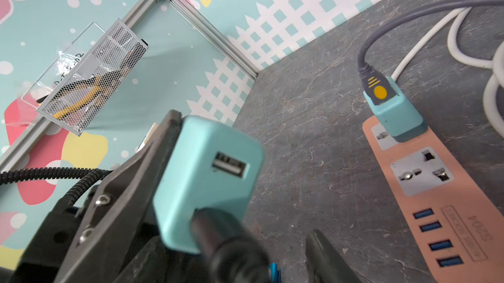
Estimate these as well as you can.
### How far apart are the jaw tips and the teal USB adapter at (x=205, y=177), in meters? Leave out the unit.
0.048

